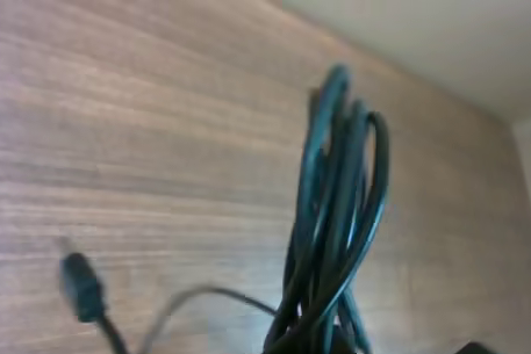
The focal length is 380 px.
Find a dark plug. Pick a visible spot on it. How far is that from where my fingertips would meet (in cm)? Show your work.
Where the fingertips would meet: pixel (316, 343), depth ≈ 9.5 cm
Dark plug: pixel (81, 284), depth ≈ 23.0 cm
Forward = object depth − fingertip depth = 23.0 − 9.5 = 13.5 cm
Right of the fingertips ≈ -14.6 cm
Down from the fingertips ≈ 1.2 cm
Straight-line distance = √(forward² + right² + down²) = √(13.5² + (-14.6)² + 1.2²) = 19.9 cm
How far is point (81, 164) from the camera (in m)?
0.25
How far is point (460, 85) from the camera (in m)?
0.64
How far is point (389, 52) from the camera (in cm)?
53.3
